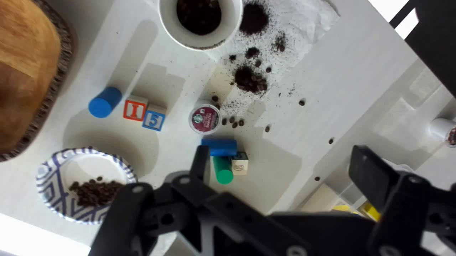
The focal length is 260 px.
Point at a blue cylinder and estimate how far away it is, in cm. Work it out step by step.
Position in the image: (103, 103)
Edges: (98, 95), (113, 109)
Span in pixels = sqrt((113 - 98)**2 + (109 - 95)**2) = 21 px
Physical span ~ 2.7 cm
Distance = focal length * physical span / span in pixels = 260 * 2.7 / 21 = 33.4 cm
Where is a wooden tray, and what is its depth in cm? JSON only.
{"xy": [35, 34], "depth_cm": 34.4}
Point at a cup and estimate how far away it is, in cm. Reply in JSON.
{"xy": [195, 42], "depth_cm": 31.1}
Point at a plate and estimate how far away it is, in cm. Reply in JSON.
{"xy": [76, 164], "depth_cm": 43.8}
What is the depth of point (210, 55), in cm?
40.1
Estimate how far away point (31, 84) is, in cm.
36.7
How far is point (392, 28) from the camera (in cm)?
42.6
